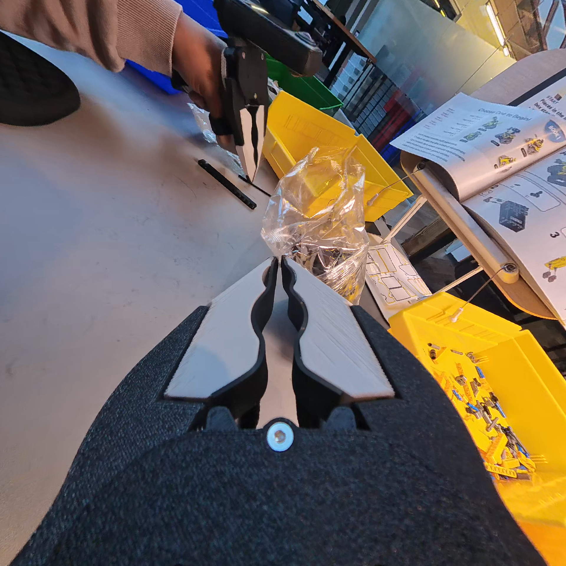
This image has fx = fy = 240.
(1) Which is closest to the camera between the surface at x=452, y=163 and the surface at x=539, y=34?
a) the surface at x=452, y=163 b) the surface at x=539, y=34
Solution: a)
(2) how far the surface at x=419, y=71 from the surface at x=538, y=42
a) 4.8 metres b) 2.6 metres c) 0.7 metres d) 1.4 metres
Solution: d)
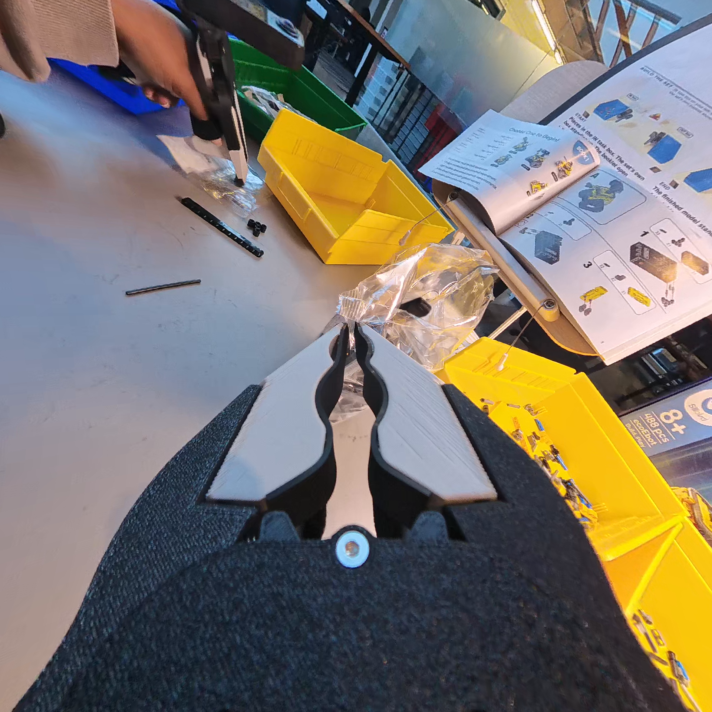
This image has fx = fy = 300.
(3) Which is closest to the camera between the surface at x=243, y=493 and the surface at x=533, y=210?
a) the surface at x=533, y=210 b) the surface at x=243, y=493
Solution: b)
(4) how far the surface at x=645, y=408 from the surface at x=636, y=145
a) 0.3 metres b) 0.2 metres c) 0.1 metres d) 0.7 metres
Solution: a)
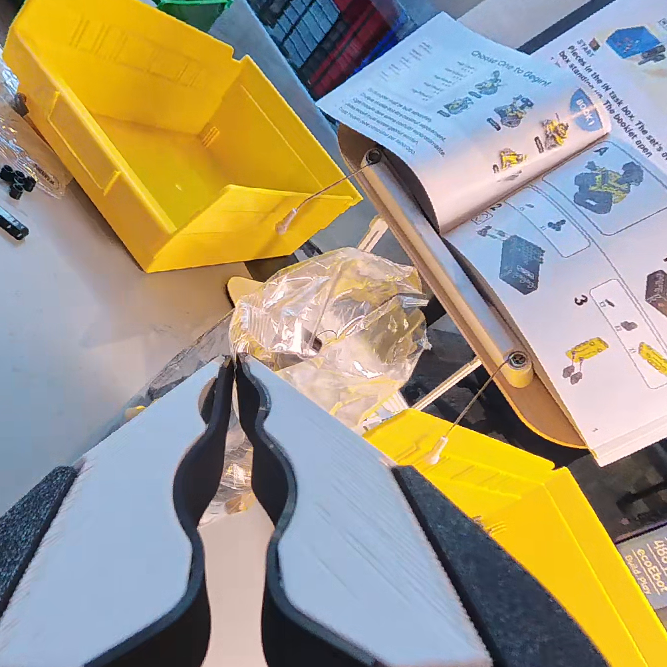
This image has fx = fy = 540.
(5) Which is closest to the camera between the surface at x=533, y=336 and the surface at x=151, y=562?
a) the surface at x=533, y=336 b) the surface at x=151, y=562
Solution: b)
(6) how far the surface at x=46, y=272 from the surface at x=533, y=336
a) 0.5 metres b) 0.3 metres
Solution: b)
